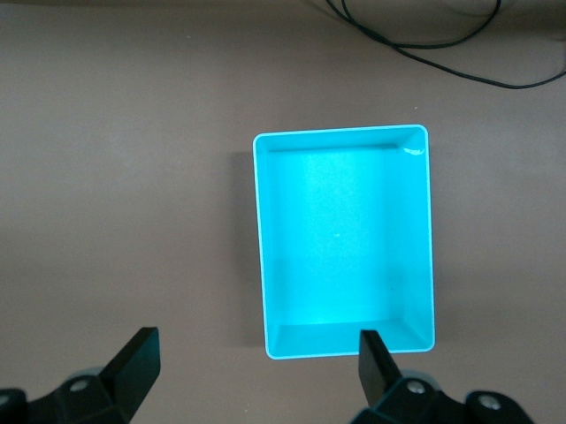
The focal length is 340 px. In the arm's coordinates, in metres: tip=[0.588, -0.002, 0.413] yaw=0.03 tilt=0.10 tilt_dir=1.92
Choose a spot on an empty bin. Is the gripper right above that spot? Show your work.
Empty bin: at (344, 239)
Going straight down, the gripper lands at: (284, 243)
Gap right in the picture ≈ 0.100 m
Gap up in the picture ≈ 0.006 m
Picture right, in the arm's axes = (cos(yaw), sin(yaw)) = (cos(0.03), sin(0.03)) = (1.000, 0.030)
Picture up, in the arm's axes = (-sin(yaw), cos(yaw)) = (-0.030, 1.000)
Move = gap right · picture right + gap up · picture up = 0.100 · (1.000, 0.030) + 0.006 · (-0.030, 1.000) = (0.100, 0.009) m
New position = tip + move = (0.588, -0.002) + (0.100, 0.009) = (0.688, 0.007) m
Distance to move = √(0.100² + 0.009²) = 0.100 m
Lined up (within 0.02 m)? 0.100 ≥ 0.02, so no
